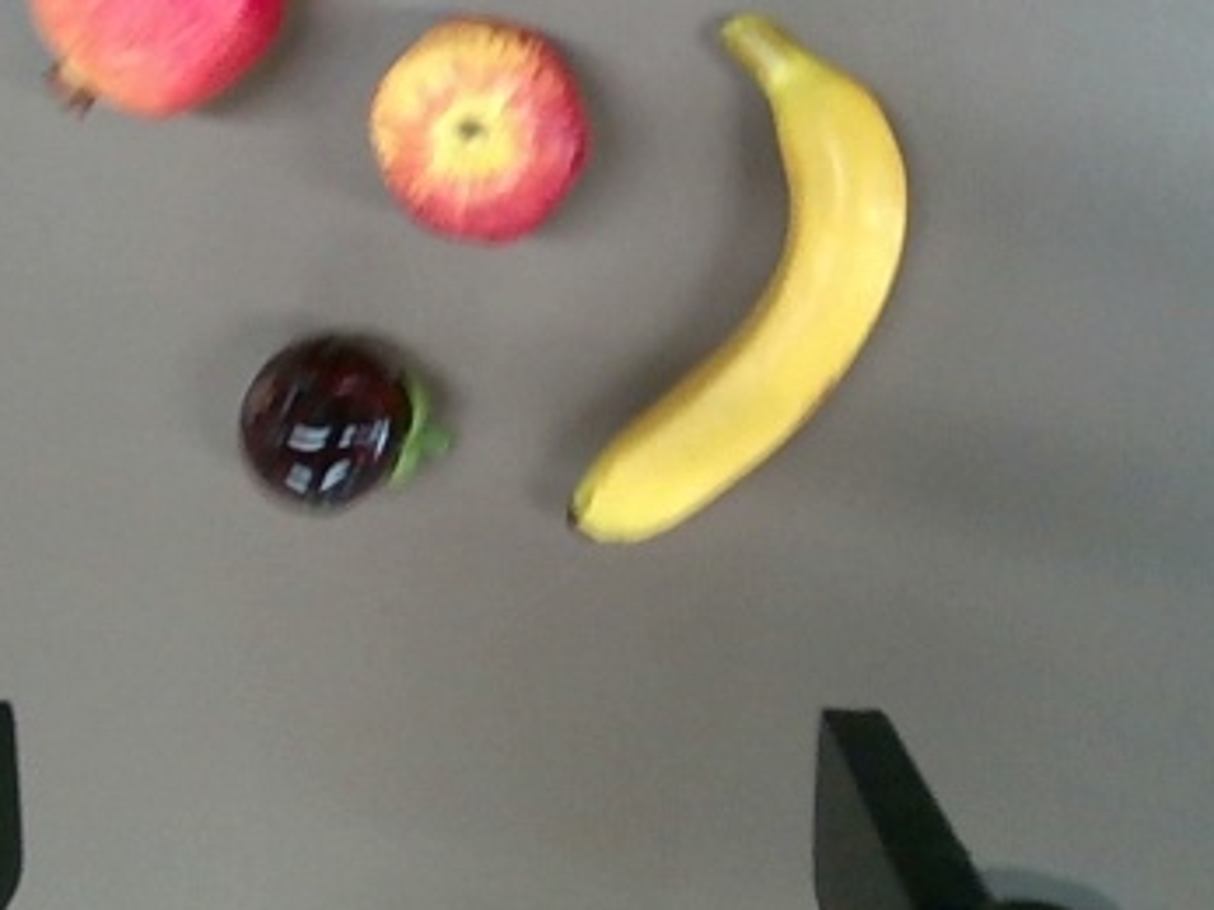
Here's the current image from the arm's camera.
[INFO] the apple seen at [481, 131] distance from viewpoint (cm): 42
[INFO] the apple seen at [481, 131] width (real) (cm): 7
